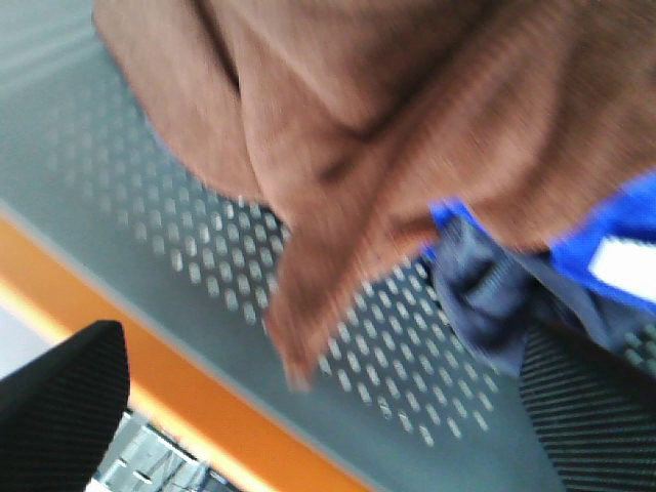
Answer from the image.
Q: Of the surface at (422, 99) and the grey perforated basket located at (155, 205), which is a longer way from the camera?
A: The grey perforated basket located at (155, 205) is the more distant one.
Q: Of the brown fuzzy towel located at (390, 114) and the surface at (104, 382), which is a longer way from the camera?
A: The brown fuzzy towel located at (390, 114) is the more distant one.
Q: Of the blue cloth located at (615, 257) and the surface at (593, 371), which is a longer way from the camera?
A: The blue cloth located at (615, 257) is the more distant one.
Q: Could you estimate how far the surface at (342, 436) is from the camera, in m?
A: Around 0.212 m.
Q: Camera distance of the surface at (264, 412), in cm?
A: 20.6 cm.
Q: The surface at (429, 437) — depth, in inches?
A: About 8.9 in.
